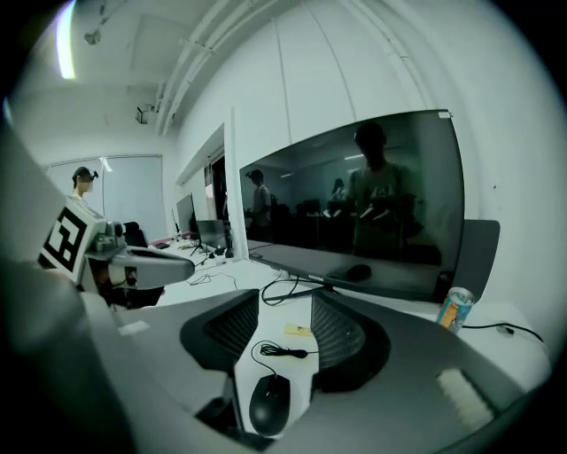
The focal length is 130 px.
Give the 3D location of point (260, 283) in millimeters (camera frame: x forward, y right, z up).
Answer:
(521, -108, -245)

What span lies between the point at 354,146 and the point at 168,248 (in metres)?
1.703

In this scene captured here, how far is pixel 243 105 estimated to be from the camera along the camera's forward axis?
0.707m

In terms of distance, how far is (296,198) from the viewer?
338 mm

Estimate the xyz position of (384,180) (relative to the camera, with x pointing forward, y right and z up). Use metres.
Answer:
(0.205, 0.178, 0.079)

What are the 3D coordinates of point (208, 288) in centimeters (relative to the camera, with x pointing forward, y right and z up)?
(48.6, -32.6, -27.2)

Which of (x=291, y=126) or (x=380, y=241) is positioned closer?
(x=380, y=241)

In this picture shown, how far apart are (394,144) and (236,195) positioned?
865 millimetres

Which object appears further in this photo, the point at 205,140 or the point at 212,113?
the point at 205,140

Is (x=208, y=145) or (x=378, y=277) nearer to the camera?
(x=378, y=277)

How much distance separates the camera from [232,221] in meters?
0.904

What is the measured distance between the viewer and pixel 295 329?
0.930 ft

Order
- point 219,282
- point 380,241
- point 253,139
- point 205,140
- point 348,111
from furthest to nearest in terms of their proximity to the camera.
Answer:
1. point 205,140
2. point 253,139
3. point 219,282
4. point 348,111
5. point 380,241

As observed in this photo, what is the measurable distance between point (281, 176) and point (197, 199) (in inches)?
78.48

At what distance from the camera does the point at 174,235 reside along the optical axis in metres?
1.895

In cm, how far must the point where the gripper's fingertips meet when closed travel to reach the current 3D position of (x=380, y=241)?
22.6

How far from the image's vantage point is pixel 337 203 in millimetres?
271

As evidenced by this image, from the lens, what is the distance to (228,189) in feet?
2.915

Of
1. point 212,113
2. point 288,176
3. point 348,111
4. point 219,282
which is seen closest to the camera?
point 288,176

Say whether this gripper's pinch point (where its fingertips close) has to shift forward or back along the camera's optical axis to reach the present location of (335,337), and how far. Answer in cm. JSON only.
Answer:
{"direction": "back", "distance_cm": 4.0}

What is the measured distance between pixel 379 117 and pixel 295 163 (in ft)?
0.694

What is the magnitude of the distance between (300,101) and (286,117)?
0.334ft

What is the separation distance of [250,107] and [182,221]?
3.793 feet

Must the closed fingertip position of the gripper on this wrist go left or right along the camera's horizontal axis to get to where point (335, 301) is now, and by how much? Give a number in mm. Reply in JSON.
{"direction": "right", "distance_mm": 38}

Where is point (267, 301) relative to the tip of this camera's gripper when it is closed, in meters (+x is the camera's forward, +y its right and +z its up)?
(0.295, -0.052, -0.203)

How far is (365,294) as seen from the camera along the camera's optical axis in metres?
0.360

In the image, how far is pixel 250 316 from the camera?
0.269 ft
